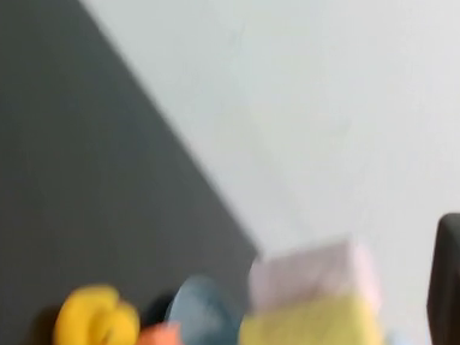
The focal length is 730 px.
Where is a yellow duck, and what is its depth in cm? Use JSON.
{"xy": [97, 326], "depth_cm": 42.6}
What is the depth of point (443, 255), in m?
0.115
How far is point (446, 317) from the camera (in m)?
0.112
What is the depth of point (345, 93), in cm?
75.3
